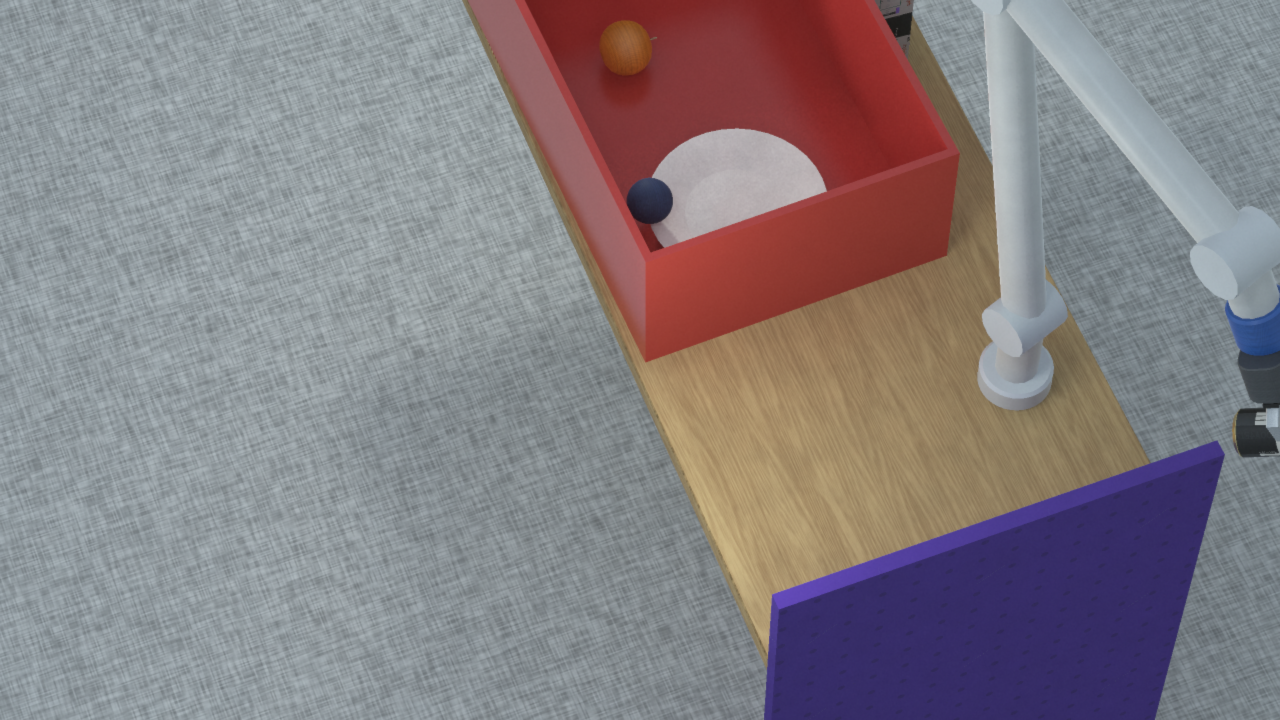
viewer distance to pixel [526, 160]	5.48 m.
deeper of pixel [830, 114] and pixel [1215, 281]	Pixel [830, 114].
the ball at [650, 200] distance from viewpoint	4.56 m.
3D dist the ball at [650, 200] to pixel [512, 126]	0.98 m.
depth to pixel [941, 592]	4.25 m.
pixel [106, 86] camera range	5.54 m.
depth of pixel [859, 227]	4.47 m.
